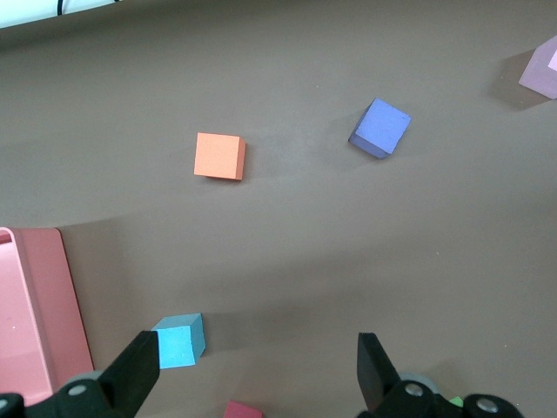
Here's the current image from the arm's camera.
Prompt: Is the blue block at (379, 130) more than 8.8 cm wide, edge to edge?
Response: no

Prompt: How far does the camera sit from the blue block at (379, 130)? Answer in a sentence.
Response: From the lens, the blue block at (379, 130) is about 47.0 cm away.

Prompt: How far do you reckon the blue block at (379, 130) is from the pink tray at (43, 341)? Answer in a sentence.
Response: The distance separating the blue block at (379, 130) and the pink tray at (43, 341) is roughly 55.0 cm.

